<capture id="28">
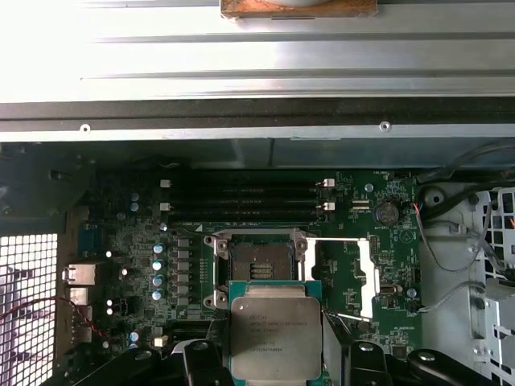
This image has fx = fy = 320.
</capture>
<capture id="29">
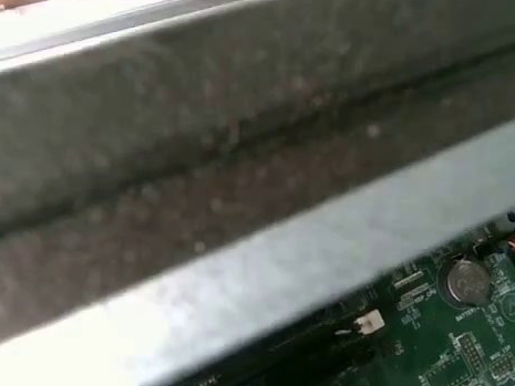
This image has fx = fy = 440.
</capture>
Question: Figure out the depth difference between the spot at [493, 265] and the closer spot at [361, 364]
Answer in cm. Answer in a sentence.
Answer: Behind the spot at [361, 364], at a greater camera distance, sits the spot at [493, 265], by 2.9 centimetres.

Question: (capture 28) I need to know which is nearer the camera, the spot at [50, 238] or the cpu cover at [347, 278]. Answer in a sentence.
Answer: Between the spot at [50, 238] and the cpu cover at [347, 278], the one that comes first in depth is the spot at [50, 238].

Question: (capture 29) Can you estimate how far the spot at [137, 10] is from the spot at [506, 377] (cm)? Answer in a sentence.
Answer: A string stretched from the spot at [506, 377] to the spot at [137, 10] would measure 24.2 centimetres.

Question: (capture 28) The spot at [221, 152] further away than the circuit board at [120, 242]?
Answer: No.

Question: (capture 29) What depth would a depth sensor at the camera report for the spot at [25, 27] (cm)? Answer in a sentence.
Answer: Along the camera's viewing axis, the spot at [25, 27] is 20.9 centimetres out.

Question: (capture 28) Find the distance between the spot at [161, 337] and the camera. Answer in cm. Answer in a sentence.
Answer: From where the picture was taken, the spot at [161, 337] is about 26.8 centimetres away.

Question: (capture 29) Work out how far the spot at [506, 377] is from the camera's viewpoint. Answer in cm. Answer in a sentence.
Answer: The image puts the spot at [506, 377] at a depth of 18.0 centimetres.

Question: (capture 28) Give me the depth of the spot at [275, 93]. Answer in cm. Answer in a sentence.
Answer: Looking through the camera, the spot at [275, 93] is about 31.5 centimetres away.

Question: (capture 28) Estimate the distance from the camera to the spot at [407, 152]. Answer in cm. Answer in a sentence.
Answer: Measured from the camera, the spot at [407, 152] is 22.8 centimetres away.

